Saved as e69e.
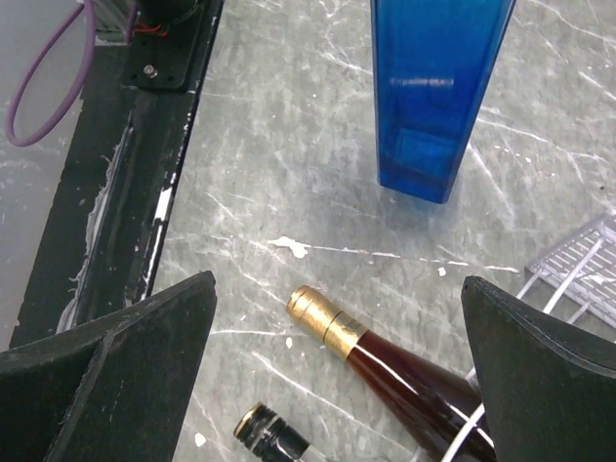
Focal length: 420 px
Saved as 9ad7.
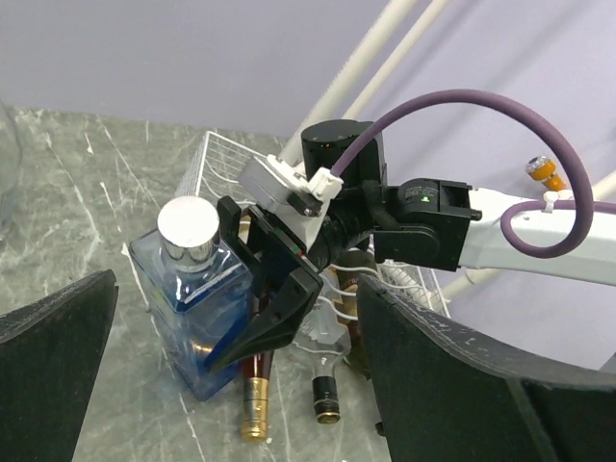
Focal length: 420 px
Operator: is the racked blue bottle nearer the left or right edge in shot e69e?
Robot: Right.
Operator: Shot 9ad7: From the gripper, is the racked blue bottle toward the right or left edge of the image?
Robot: Left.
